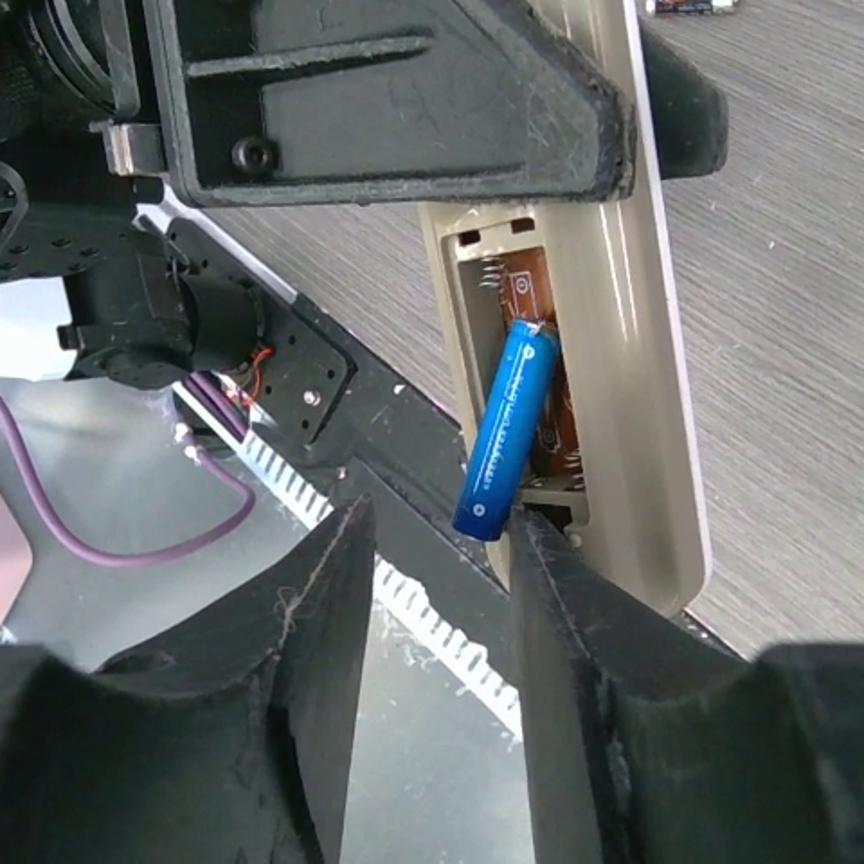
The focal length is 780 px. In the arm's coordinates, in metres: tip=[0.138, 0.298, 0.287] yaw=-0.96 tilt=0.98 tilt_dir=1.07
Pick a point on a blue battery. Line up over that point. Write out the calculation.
Blue battery: pixel (531, 350)
Spot straight below the gripper: (449, 520)
Error right in the picture ≈ 0.017 m
Error up in the picture ≈ 0.033 m
Picture right, in the arm's axes = (cos(yaw), sin(yaw)) = (cos(-0.96), sin(-0.96)) = (0.574, -0.819)
Picture up, in the arm's axes = (-sin(yaw), cos(yaw)) = (0.819, 0.574)
Move = error right × picture right + error up × picture up = 0.017 × (0.574, -0.819) + 0.033 × (0.819, 0.574) = (0.037, 0.005) m
New position = tip + move = (0.138, 0.298) + (0.037, 0.005) = (0.175, 0.303) m
Distance to move = √(0.037² + 0.005²) = 0.037 m
Lined up to begin with (within 0.02 m)? 0.037 ≥ 0.02, so no
